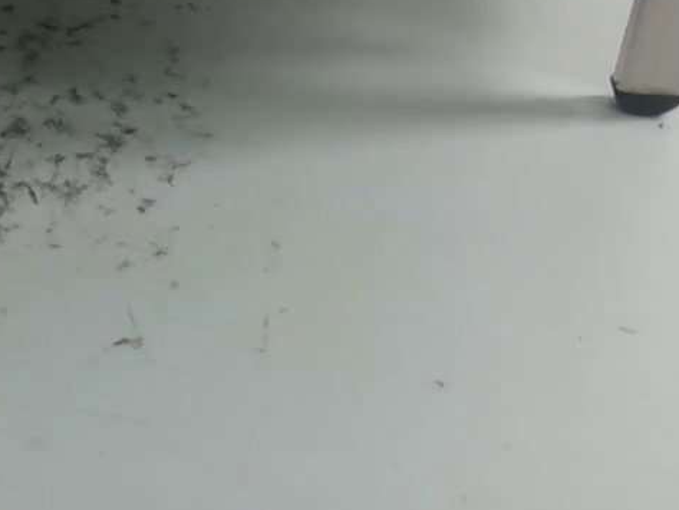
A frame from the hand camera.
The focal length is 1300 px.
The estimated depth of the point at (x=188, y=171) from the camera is 37 cm.
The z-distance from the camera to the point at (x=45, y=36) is 41 cm.
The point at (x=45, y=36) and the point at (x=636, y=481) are 23 cm apart.
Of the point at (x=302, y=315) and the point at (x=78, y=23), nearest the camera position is the point at (x=302, y=315).
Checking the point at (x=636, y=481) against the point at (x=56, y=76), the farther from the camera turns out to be the point at (x=56, y=76).
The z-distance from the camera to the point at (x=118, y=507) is 27 cm.
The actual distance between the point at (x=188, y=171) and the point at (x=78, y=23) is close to 9 cm.
